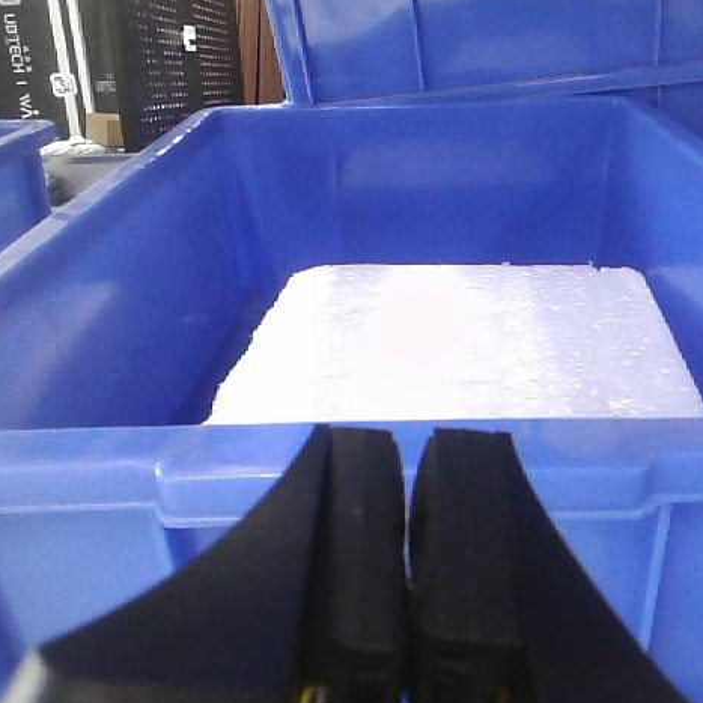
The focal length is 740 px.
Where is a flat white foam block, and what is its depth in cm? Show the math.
Pixel: (458, 340)
Endpoints: (249, 344), (674, 338)
Apparent size = √((674 − 249)² + (344 − 338)²) = 425 px
Actual size ≈ 23.8 cm
Distance = focal length × actual size / apparent size = 740 × 23.8 / 425 = 41.4 cm
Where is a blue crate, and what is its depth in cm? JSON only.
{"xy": [586, 479], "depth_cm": 17.6}
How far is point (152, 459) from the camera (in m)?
0.183
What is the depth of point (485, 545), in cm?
9.0
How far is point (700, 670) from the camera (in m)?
0.230
